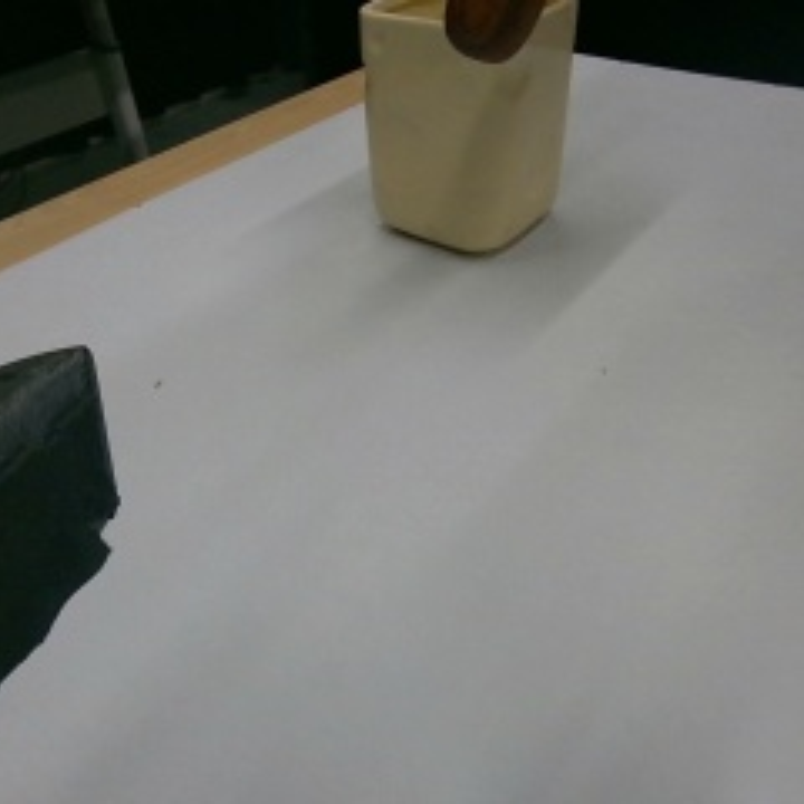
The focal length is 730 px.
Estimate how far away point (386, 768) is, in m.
0.184
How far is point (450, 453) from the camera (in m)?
0.268
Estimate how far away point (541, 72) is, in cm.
32.8
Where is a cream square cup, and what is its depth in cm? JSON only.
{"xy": [467, 118], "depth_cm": 32.4}
